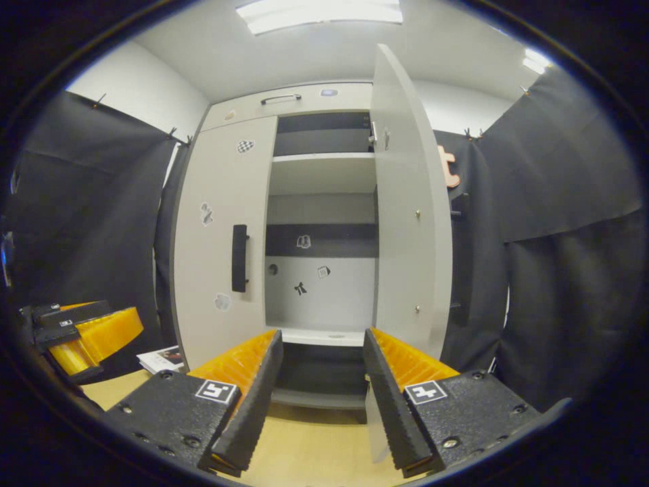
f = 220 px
**Quick one: the spot at pixel (403,117) nearer the lens than the spot at pixel (342,289)? Answer yes or no.**
yes

**Tell me whether the spot at pixel (166,233) is closer to the camera than the spot at pixel (372,95). Answer yes or no.**
no

**Can you see whether the spot at pixel (167,221) or the spot at pixel (355,398) is farther from the camera?**
the spot at pixel (167,221)

